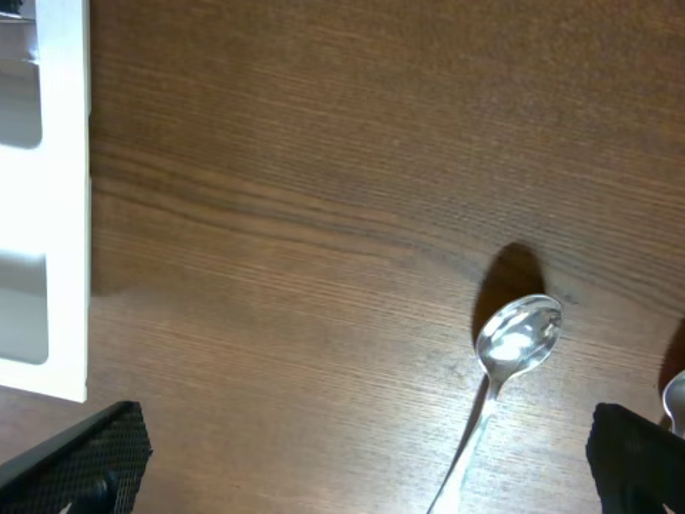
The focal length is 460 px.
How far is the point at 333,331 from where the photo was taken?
26.3 centimetres

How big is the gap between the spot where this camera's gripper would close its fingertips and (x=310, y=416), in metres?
0.20

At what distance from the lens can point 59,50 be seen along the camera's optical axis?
173 mm

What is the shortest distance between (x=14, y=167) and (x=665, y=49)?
0.32m

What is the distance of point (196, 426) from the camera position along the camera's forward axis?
29.5 centimetres

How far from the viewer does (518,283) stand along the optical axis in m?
0.24

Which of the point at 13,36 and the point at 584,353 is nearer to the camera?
the point at 13,36

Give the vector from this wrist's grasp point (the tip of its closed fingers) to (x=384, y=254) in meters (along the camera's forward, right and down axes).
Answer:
(0.149, 0.018, -0.036)

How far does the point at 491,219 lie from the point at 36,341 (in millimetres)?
238

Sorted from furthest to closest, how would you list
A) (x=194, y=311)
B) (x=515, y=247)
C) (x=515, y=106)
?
(x=194, y=311), (x=515, y=247), (x=515, y=106)

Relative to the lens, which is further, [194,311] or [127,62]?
[194,311]

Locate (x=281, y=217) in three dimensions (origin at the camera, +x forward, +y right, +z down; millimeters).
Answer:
(242, -31, -20)

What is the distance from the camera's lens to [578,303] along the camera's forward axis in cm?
24.5

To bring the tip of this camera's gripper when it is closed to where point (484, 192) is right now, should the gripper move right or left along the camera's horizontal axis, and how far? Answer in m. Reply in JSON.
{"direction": "right", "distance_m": 0.067}

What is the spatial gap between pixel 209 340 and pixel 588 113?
233mm

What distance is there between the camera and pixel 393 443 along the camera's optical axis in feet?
0.94

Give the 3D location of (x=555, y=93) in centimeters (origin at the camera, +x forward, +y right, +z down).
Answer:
(20.9, 9.9, -7.6)

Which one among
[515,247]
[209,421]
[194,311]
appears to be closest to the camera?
[515,247]

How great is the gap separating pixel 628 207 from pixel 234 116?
20.0 cm

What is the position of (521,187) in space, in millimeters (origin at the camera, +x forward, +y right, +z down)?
(226, 89, -34)

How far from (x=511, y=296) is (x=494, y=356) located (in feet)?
0.11

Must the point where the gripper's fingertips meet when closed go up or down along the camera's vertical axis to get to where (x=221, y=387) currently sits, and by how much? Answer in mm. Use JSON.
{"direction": "down", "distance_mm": 44}

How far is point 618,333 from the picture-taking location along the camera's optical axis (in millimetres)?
249

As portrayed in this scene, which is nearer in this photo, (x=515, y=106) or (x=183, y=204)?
(x=515, y=106)

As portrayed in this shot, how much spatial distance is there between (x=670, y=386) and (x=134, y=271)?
0.998 feet

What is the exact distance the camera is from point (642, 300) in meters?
0.24

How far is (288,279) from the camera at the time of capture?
0.25 m
